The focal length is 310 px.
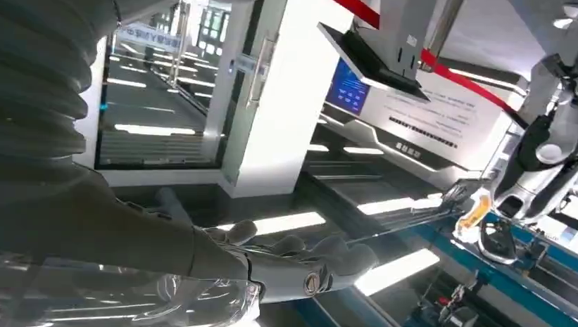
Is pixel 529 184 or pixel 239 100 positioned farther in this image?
pixel 239 100

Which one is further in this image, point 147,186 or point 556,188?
point 147,186

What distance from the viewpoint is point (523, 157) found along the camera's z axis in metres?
1.373

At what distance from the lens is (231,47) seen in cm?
370.7

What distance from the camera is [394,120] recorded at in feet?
25.261

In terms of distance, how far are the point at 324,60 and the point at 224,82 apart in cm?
127.6

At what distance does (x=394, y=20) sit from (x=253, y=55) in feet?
8.557

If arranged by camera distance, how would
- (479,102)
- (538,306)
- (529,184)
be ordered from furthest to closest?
(479,102)
(538,306)
(529,184)

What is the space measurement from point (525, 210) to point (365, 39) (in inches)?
42.00

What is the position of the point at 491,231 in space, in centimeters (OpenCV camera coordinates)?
(113.0, 37.9, 167.5)

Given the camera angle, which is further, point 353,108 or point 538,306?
point 353,108

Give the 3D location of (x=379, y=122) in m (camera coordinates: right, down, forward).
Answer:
(2.366, -1.071, 7.978)

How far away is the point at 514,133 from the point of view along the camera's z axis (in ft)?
20.772

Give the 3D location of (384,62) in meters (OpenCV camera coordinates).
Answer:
(0.334, -0.351, 1.059)

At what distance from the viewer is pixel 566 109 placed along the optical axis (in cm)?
121.7

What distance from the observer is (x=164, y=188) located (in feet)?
11.812

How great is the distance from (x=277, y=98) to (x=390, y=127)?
204.95 inches

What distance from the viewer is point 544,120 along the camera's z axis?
4.394 feet

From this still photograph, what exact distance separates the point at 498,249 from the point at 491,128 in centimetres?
567.8

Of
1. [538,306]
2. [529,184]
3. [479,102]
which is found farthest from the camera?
[479,102]

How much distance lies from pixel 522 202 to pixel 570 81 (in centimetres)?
53.0

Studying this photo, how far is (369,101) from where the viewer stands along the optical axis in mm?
8163

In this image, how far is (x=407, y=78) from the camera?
44.54 inches
